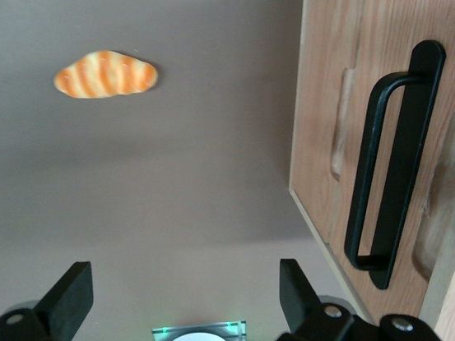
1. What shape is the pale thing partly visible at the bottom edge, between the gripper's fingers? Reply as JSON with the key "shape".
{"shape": "rounded"}
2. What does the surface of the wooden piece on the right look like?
It has a light wood grain with fine streaks running along it.
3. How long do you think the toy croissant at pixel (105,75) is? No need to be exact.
0.14 m.
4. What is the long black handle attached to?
a light wooden panel
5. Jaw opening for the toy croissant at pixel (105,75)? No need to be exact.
0.06 m.
